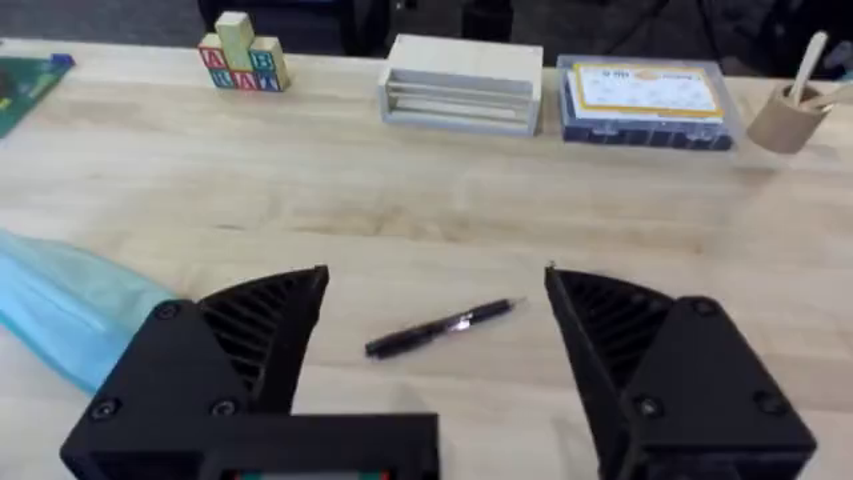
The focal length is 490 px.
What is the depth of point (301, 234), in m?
0.48
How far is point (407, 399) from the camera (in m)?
0.38
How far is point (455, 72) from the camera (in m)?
0.56
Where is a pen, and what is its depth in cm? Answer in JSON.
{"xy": [440, 327], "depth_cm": 41.0}
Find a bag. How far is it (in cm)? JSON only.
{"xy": [73, 307], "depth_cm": 32.7}
